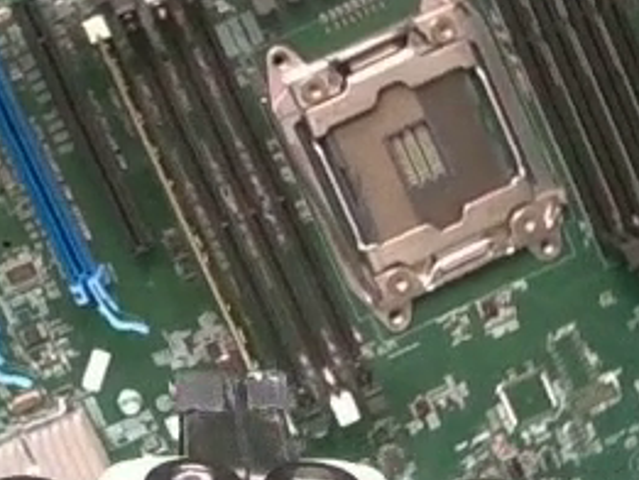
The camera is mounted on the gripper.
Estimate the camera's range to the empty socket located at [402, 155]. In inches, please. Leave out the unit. 12.9
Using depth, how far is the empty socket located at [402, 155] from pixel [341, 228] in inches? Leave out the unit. 1.3
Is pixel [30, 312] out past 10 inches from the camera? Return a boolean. true
